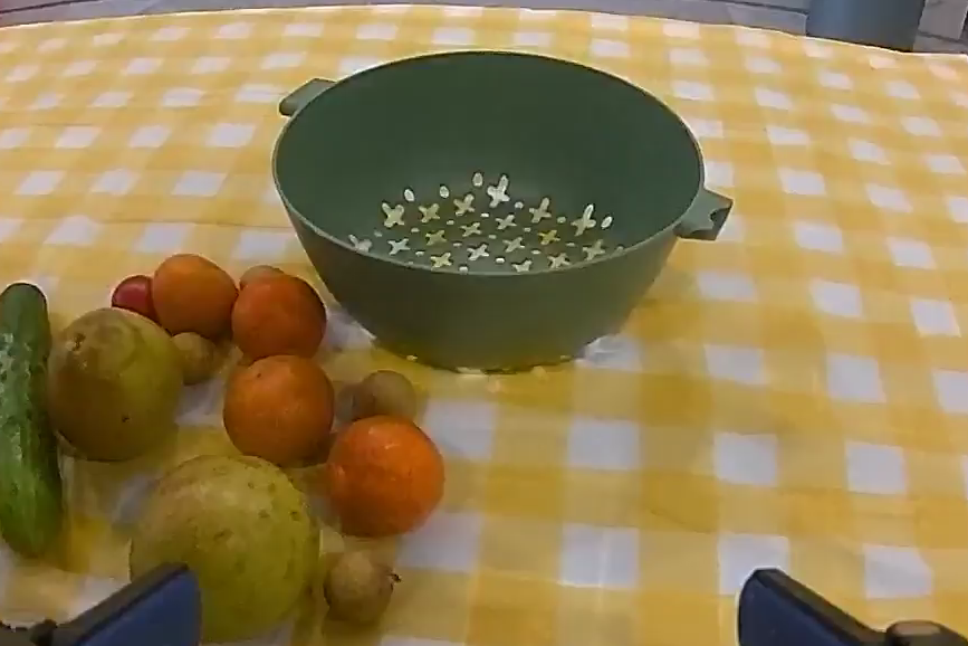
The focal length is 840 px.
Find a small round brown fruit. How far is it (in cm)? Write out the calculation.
Pixel: (357, 582)
Opposite edges: (324, 575), (390, 601)
Apparent size = sqrt((390 - 324)^2 + (601 - 575)^2) = 71 px
Actual size ≈ 2.5 cm
Distance from the camera = focal length * actual size / apparent size = 840 * 2.5 / 71 = 29.6 cm
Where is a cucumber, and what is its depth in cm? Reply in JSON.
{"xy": [16, 447], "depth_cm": 31.7}
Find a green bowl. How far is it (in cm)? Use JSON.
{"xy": [487, 209], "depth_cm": 47.7}
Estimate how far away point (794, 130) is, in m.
0.546
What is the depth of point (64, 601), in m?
0.302
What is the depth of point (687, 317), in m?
0.413
